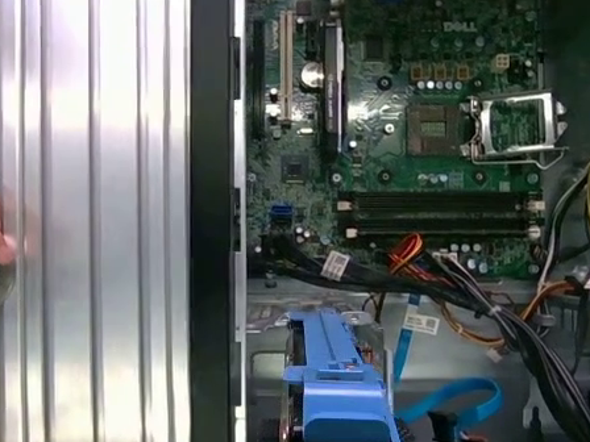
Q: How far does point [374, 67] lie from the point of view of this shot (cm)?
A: 42.0 cm
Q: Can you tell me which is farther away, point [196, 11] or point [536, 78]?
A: point [536, 78]
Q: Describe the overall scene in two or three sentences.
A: The inside of an opened desktop computer is seen from above, with a green circuit board, an open metal socket bracket and bundles of cables. A bright blue plastic part sits near the bottom. A ridged, silvery panel fills the left side of the view.
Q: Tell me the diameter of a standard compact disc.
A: A standard compact disc is 12 centimetres across.
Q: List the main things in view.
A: Circuit board, cables, blue plastic part, metal bracket, ridged panel
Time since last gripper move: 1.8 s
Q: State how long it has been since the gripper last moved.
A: 1.8 s
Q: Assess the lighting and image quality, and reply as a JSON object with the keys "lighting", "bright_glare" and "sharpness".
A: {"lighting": "bright on the left, darker inside the case", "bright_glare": true, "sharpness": "slightly soft"}
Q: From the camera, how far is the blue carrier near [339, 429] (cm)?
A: 11.0 cm
